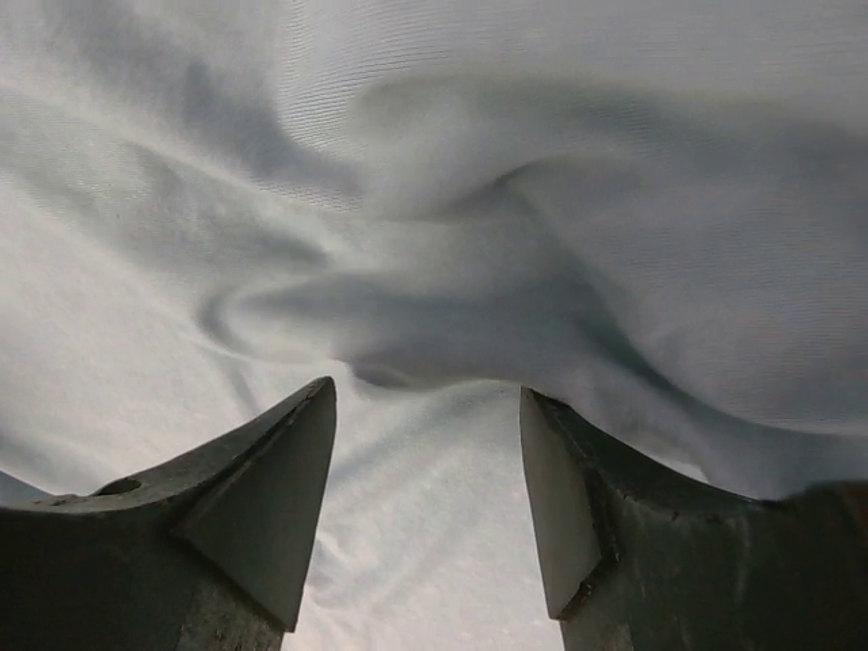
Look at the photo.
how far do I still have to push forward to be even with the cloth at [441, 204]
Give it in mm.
20
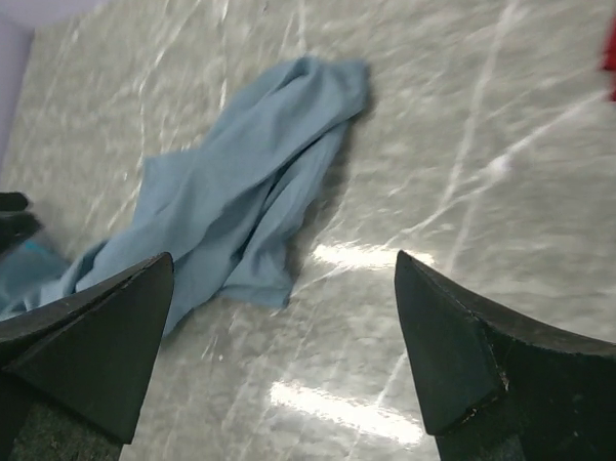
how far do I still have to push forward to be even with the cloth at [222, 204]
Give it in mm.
140
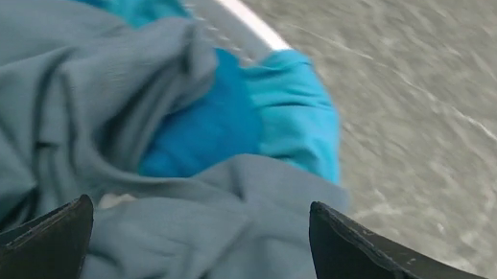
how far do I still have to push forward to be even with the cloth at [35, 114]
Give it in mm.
50
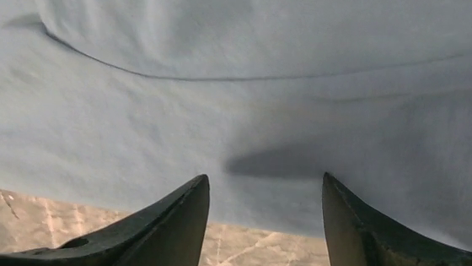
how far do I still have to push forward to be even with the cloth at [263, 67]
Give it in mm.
29
